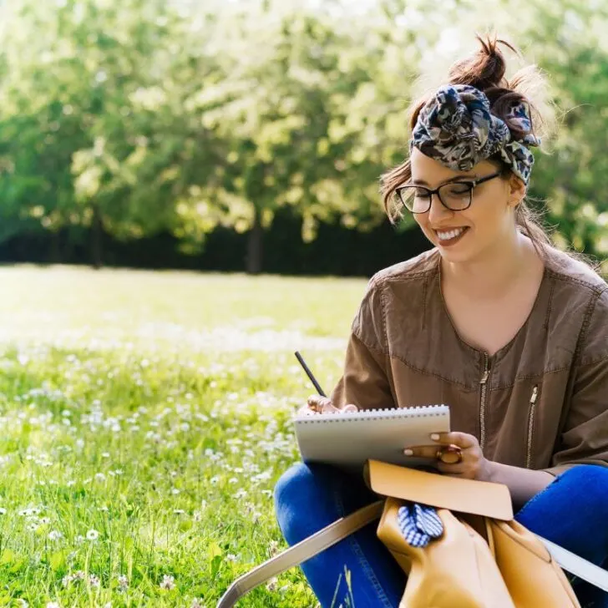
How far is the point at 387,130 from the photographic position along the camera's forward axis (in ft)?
85.2

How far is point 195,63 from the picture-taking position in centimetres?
3117

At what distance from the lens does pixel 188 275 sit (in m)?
26.9

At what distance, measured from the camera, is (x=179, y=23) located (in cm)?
3297

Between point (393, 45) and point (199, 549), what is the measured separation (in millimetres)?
25871

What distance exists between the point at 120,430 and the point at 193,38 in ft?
92.9

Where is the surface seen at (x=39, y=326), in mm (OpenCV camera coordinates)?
(-2805, 235, 10352)

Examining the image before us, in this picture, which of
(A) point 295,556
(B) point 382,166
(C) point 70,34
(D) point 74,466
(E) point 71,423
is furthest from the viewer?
(C) point 70,34

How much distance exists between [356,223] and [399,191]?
27.1 meters

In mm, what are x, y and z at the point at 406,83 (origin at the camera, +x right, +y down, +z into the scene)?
(2699, -5805, 25734)

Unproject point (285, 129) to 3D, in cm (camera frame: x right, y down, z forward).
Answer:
(-55, -513, 2877)

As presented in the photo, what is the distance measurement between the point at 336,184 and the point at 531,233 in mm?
26236

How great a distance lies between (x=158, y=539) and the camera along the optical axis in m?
3.09

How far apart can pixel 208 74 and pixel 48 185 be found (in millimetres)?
6967

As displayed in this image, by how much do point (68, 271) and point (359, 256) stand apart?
28.6ft

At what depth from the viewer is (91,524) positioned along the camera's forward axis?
317cm

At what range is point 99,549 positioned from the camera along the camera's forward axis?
296 cm

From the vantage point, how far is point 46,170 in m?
33.6

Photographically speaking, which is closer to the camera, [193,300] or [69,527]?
[69,527]

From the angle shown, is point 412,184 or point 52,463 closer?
point 412,184

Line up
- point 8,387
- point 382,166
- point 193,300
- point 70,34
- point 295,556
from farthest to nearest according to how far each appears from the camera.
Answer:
point 70,34 → point 382,166 → point 193,300 → point 8,387 → point 295,556

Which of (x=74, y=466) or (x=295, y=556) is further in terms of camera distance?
(x=74, y=466)

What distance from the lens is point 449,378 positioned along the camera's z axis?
2727mm
